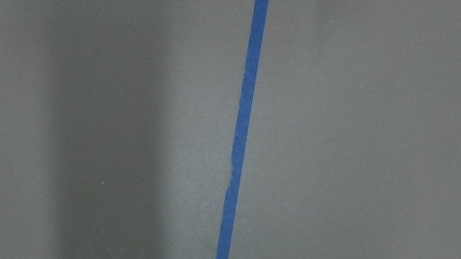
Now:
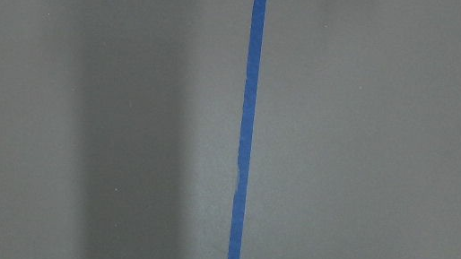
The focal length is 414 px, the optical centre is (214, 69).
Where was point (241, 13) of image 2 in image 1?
[243, 4]
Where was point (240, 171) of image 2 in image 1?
[234, 167]
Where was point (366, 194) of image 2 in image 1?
[360, 194]
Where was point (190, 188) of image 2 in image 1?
[181, 183]
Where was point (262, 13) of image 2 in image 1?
[265, 5]
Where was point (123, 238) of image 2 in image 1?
[109, 232]
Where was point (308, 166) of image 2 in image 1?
[304, 164]
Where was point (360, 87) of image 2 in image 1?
[362, 86]
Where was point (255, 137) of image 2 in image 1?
[250, 133]
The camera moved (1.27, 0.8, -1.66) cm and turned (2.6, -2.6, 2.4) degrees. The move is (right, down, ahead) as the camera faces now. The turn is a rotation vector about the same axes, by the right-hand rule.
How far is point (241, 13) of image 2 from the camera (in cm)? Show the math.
Same point in image 1: (243, 4)
Lens distortion: small
Without the rotation = (243, 4) rotated by (-2.6, 2.6, -2.4) degrees = (259, 21)
Shift in x = 259 - 241 = 18 px
Pixels from centre = 259 - 214 = 45 px
Depth = (focal length · move right - pixels from centre · move ahead) / shift = (414 · 1.27 - 45 · (-1.66)) / 18 = (525.78 - (-74.7)) / 18 = 600.48 / 18 = 33.4 cm
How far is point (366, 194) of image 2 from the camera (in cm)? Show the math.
Same point in image 1: (360, 194)
Lens distortion: small
Without the rotation = (360, 194) rotated by (-2.6, 2.6, -2.4) degrees = (390, 210)
Shift in x = 390 - 366 = 24 px
Pixels from centre = 390 - 214 = 176 px
Depth = (focal length · move right - pixels from centre · move ahead) / shift = (414 · 1.27 - 176 · (-1.66)) / 24 = (525.78 - (-292.16)) / 24 = 817.94 / 24 = 34.1 cm
